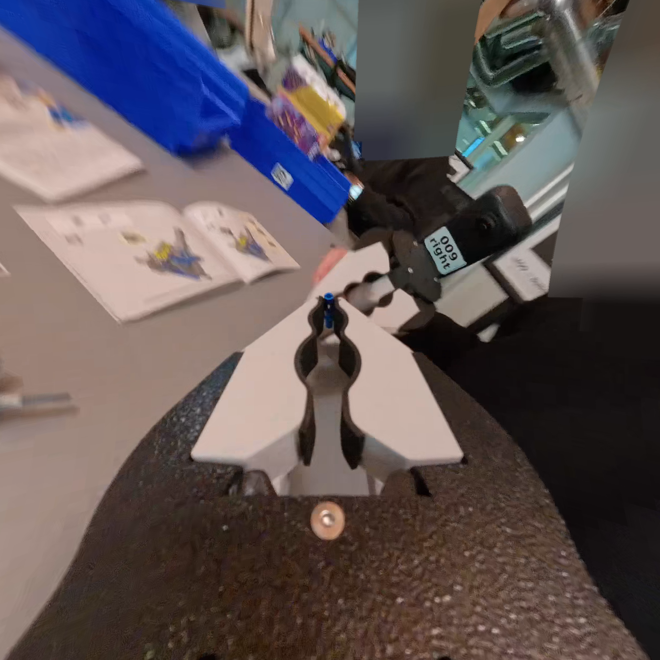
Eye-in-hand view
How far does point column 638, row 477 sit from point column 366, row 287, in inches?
9 in
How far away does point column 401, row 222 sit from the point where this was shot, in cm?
98 cm
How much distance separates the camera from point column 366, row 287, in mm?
232 mm
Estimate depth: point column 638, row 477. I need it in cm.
18 cm
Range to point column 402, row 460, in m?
0.06 m
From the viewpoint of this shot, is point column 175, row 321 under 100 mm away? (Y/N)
N
